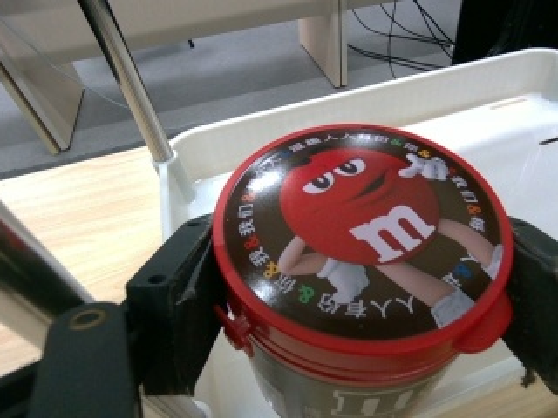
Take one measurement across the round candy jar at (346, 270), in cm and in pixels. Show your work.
Real span ~ 5.6 cm
Opposite edges: (222, 270), (508, 270)
Span in the image = 508 - 222 = 286 px
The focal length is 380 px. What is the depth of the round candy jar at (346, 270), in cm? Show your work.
Distance from the camera = focal length * real span / span in the image = 380 * 5.6 / 286 = 7.4 cm
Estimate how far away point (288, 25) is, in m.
2.24
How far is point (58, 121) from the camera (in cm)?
147.2
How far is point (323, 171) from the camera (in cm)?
9.2
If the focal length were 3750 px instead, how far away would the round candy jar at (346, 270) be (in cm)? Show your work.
Distance from the camera = focal length * real span / span in the image = 3750 * 5.6 / 286 = 73.4 cm
